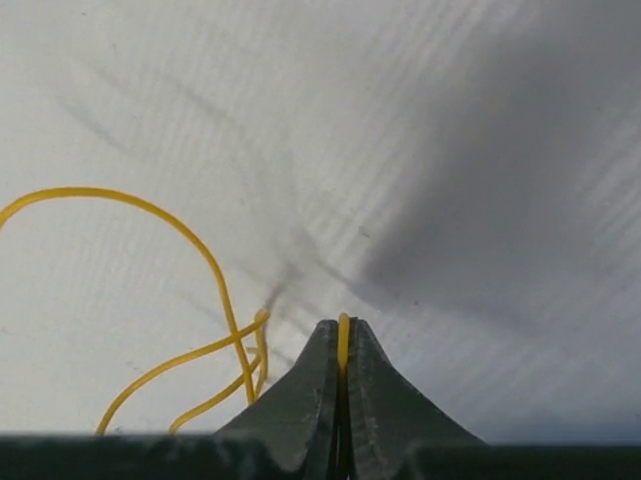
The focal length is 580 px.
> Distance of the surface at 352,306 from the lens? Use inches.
6.6
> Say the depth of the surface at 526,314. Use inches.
5.9
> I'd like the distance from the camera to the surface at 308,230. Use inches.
6.4
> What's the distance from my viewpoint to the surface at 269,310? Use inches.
7.1
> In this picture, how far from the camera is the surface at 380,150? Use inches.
5.7
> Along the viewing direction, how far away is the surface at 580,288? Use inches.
5.6
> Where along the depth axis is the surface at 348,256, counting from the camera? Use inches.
6.4
